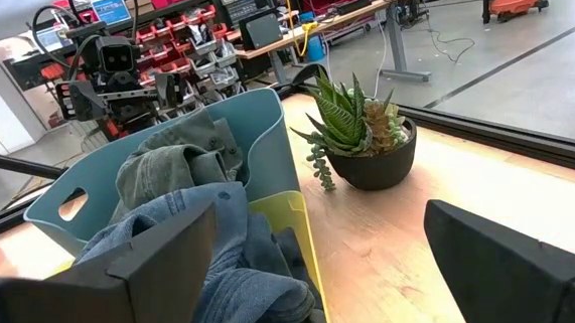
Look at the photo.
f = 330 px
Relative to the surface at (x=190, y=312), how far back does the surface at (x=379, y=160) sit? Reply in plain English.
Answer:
I'd say 24.3 cm.
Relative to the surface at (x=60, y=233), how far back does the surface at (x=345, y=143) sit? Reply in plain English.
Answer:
I'd say 7.1 cm.
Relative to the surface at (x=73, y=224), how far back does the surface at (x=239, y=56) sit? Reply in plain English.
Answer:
I'd say 232.0 cm.
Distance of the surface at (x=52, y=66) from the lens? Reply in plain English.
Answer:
It's 263.5 cm away.
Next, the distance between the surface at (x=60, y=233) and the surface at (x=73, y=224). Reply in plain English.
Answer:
Approximately 6.7 cm.
